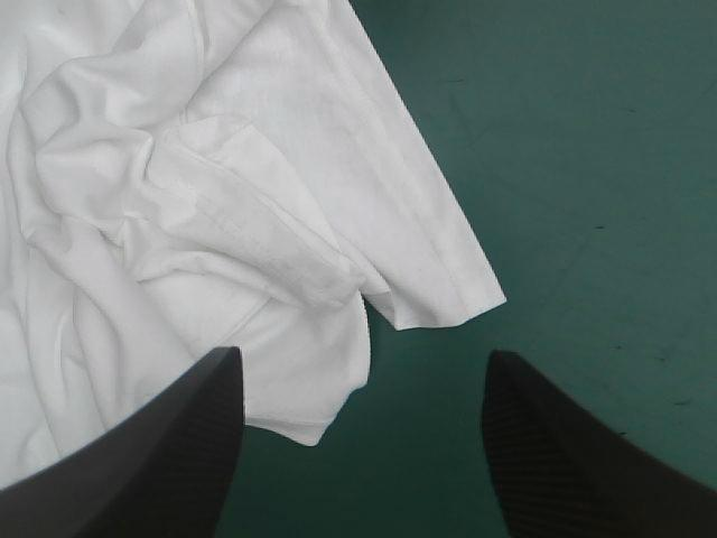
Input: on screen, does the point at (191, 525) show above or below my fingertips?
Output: below
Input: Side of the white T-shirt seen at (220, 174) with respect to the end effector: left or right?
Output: left
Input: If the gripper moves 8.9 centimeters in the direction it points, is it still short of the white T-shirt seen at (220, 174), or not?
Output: yes
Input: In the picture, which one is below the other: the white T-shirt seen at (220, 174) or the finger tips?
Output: the finger tips
